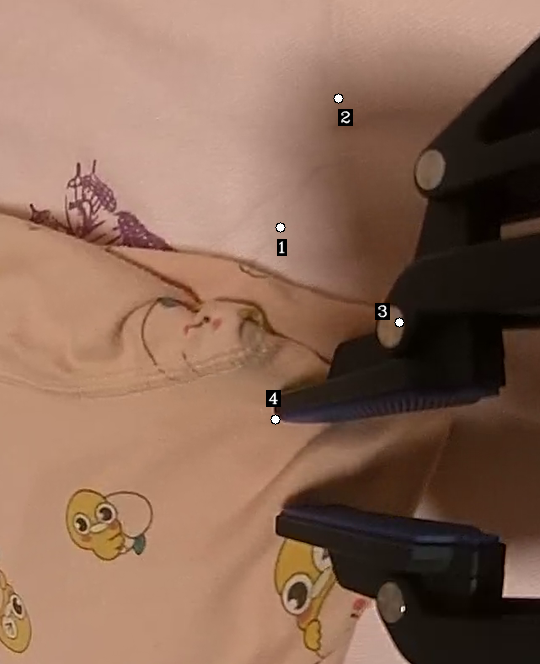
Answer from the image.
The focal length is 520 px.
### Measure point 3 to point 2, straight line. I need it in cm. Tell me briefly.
I'd say 6.5 cm.

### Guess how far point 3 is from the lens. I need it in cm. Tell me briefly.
About 8.2 cm.

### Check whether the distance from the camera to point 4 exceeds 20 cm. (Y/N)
N

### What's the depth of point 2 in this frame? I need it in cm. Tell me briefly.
Somewhere near 11.6 cm.

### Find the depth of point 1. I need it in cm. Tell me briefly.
I'd say 12.5 cm.

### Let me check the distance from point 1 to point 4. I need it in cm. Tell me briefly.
It comes to 4.6 cm.

